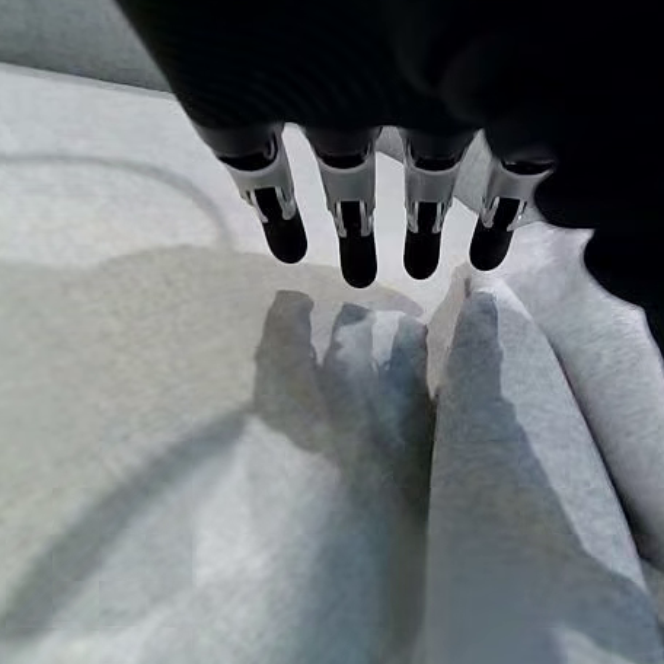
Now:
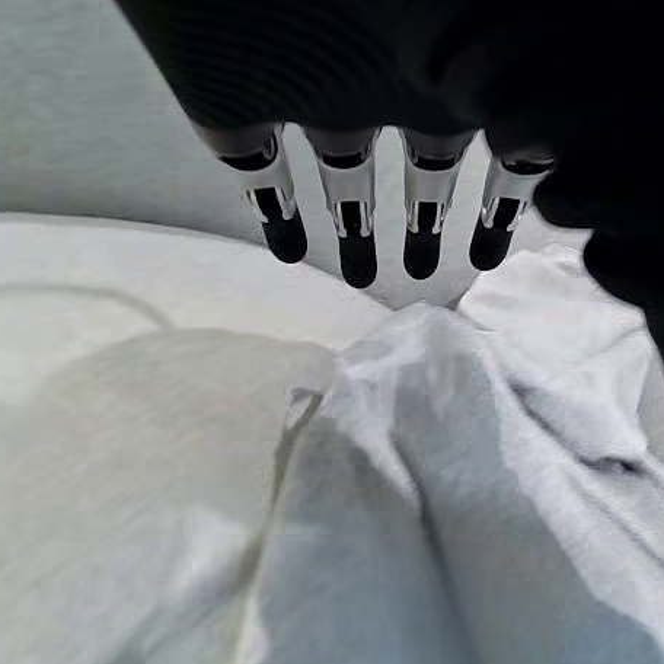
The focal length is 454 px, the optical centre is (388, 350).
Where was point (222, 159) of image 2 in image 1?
on the gripper
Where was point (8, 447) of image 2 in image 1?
[242, 277]
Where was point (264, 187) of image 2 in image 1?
on the gripper
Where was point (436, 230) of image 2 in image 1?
on the gripper
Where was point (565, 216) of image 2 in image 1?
on the gripper
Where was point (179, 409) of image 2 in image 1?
hidden
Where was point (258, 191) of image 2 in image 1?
on the gripper
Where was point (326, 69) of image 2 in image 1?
on the gripper
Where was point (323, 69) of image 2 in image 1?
on the gripper
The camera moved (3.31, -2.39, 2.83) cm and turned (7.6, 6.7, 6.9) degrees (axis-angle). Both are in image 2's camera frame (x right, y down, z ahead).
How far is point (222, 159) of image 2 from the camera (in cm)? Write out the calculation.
In image 1: it moves with the camera, so can't triangulate
Estimated depth ≈ 10.8 cm
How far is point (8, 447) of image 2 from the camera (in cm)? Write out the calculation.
In image 1: (242, 277)
Lens distortion: small
Corrected for the turn = (242, 277) rotated by (-7.6, -6.7, -6.9) degrees = (178, 358)
Parallax in x = 178 − 8 = 170 px
Pixels from centre = 178 − 388 = -210 px
Depth = (focal length × move right − pixels from centre × move ahead) / parallax = (454 × 3.31 − (-210) × 2.83) / 170 = (1502.74 − (-594.3)) / 170 = 2097.04 / 170 = 12.3 cm
